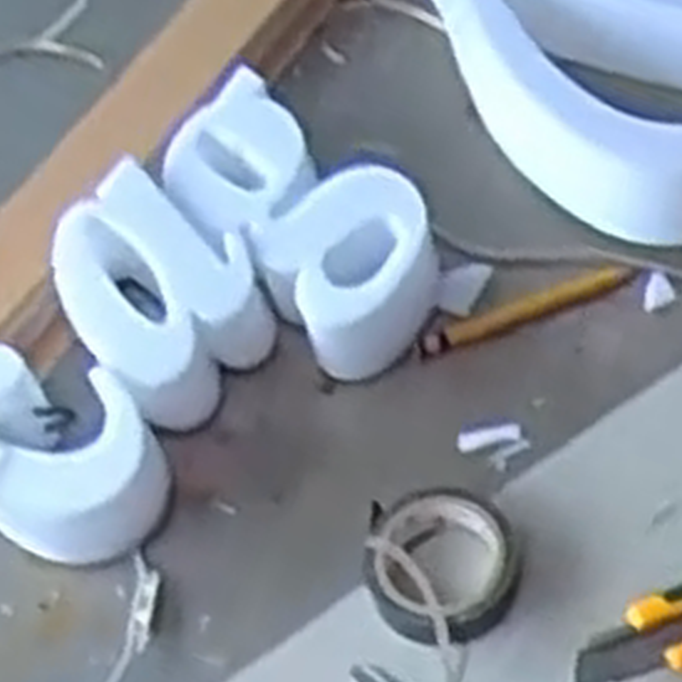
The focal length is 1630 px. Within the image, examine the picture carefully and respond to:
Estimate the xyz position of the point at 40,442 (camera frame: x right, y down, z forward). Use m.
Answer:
(-0.115, 0.039, 0.645)

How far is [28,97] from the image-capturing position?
0.773 metres

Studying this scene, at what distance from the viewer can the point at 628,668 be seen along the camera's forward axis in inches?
22.66

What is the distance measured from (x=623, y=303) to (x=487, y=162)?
3.58 inches

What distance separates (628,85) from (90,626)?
32.9cm

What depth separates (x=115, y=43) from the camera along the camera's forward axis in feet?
2.542

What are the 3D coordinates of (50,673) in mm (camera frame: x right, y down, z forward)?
(-107, 123, 619)

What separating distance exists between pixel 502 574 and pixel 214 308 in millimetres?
155

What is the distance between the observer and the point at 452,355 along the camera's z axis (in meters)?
0.671

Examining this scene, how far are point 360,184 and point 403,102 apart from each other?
0.333ft

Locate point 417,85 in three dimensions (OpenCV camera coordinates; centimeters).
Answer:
(3.6, -11.8, 75.2)

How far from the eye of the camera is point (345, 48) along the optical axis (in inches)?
30.03

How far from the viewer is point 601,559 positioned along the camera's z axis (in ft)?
2.011

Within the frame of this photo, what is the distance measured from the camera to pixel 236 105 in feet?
2.272

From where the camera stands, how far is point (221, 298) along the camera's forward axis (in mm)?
649

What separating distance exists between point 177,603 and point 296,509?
0.058 m

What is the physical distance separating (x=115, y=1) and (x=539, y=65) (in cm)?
22.7

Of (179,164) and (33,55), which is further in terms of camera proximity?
(33,55)

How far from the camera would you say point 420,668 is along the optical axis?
1.955 ft
